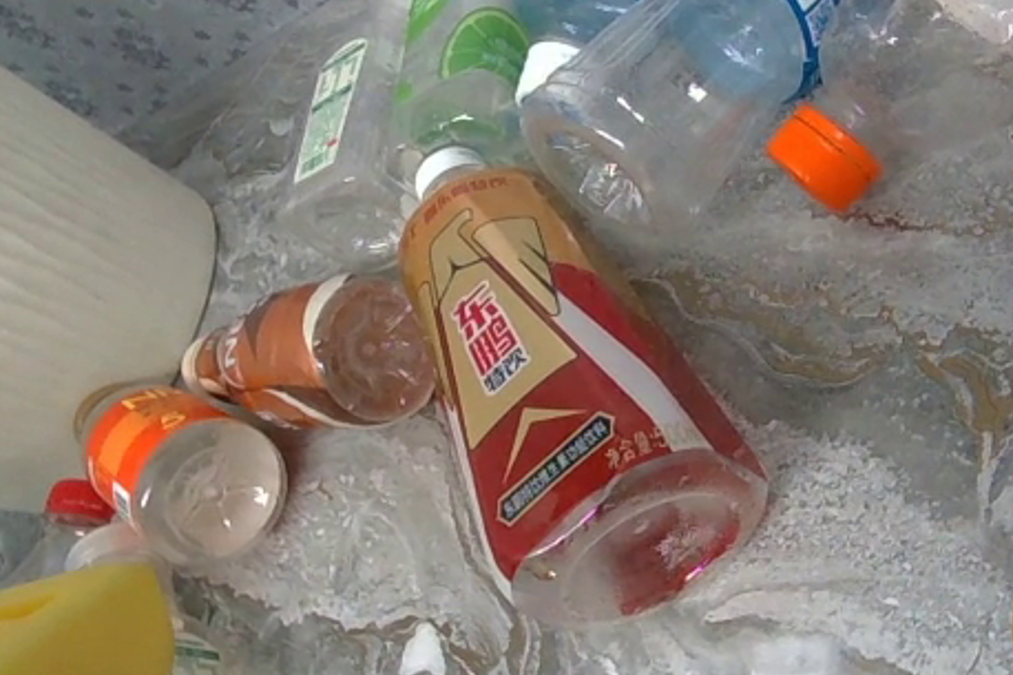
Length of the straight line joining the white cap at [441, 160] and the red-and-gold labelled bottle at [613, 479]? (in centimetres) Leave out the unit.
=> 17.3
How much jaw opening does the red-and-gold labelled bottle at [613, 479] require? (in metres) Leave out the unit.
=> 0.065
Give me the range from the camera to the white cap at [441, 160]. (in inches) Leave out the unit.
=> 13.1
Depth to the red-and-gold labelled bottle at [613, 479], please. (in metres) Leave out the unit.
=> 0.198
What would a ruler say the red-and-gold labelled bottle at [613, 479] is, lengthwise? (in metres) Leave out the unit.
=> 0.144
